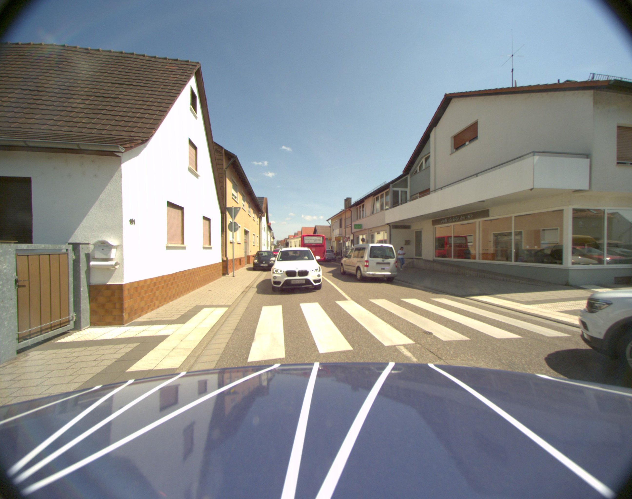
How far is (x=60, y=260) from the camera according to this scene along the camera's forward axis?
12.7 feet

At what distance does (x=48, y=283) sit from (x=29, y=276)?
1.09ft

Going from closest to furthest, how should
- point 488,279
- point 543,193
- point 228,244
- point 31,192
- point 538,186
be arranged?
point 31,192 < point 538,186 < point 543,193 < point 488,279 < point 228,244

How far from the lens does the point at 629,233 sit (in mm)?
9819

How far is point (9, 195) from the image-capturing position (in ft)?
13.6

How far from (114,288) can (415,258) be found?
736 inches

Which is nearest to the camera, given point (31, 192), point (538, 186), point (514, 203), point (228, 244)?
point (31, 192)

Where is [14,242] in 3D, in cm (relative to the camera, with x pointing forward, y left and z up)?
(415, 567, 17)

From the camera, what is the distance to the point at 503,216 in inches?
422

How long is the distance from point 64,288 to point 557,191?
43.6 feet

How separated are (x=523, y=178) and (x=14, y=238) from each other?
13.5m

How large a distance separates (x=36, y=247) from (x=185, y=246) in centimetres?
340

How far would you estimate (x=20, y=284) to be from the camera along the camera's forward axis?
3269 mm

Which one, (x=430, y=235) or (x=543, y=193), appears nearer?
(x=543, y=193)

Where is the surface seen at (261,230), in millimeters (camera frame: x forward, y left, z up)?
(36195, 9147, 3504)

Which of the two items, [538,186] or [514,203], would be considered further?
[514,203]

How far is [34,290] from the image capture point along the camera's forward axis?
3455 millimetres

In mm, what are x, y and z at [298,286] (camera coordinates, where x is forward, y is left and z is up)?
(7537, 648, -1182)

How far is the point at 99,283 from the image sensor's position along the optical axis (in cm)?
430

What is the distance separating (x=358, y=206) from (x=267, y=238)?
25.9m

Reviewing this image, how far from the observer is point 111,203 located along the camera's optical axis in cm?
430

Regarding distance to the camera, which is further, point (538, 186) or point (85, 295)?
point (538, 186)

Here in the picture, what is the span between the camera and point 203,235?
9289 millimetres
